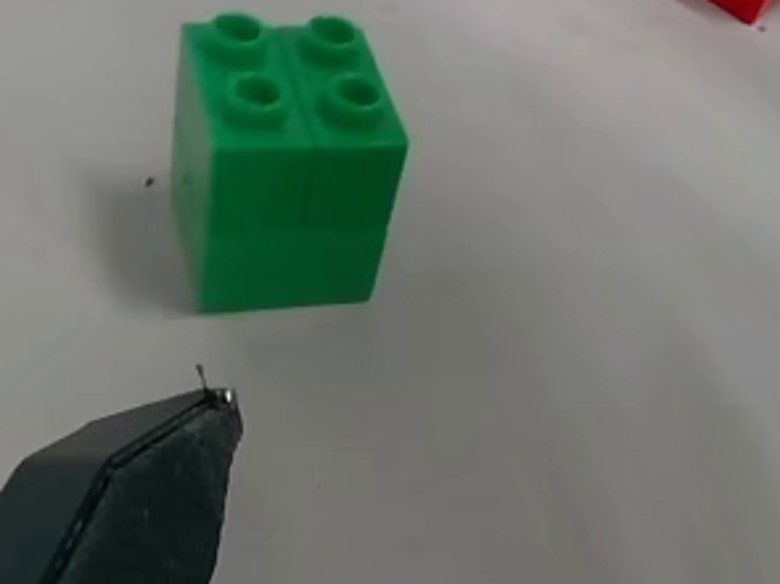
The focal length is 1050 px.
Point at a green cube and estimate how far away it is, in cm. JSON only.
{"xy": [289, 162], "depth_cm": 15.8}
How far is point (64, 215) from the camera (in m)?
0.183
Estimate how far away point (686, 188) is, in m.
0.237
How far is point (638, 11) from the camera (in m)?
0.284
